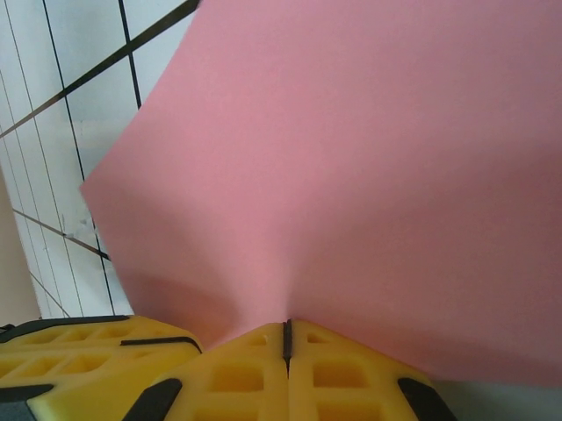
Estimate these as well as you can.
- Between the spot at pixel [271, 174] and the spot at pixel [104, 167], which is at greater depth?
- The spot at pixel [104, 167].
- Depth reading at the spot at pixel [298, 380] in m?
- 0.063 metres.
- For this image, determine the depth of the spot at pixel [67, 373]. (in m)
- 0.091 metres.
